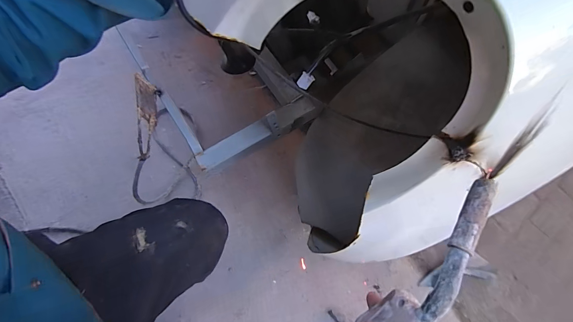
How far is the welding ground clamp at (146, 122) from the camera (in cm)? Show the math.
Edges: (139, 73), (144, 160)
Actual span: about 20.3 cm
Apparent span = sqrt((144 - 139)^2 + (160 - 73)^2) = 87 px
Focal length: about 300 px
Depth = focal length * actual span / apparent span = 300 * 20.3 / 87 = 70.0 cm
